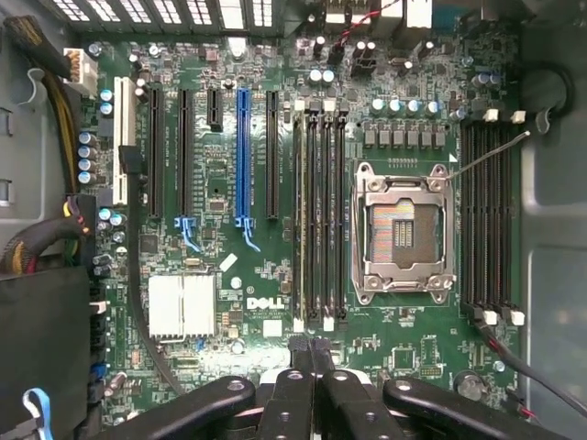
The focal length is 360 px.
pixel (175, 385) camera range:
9.9 in
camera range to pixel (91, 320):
9.8 in
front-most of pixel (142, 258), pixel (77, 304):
Pixel (77, 304)
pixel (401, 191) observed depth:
10.3 in
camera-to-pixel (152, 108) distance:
9.8 in
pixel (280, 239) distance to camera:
10.3 in
